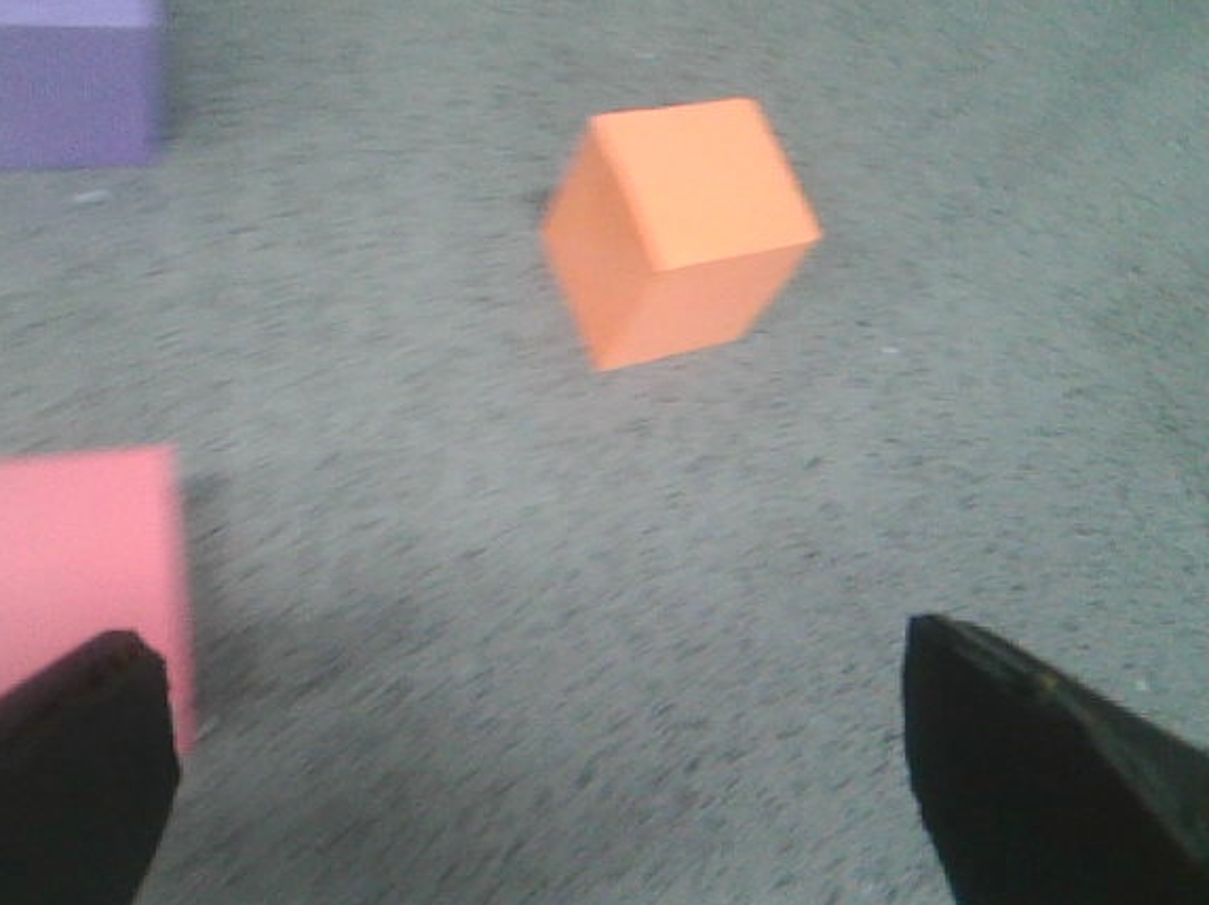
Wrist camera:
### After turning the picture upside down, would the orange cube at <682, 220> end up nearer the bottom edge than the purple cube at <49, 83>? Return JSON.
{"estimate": "no"}

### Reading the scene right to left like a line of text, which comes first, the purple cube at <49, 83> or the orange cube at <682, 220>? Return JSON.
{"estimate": "the orange cube"}

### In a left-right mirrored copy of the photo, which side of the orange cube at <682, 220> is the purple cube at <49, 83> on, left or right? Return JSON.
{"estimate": "right"}

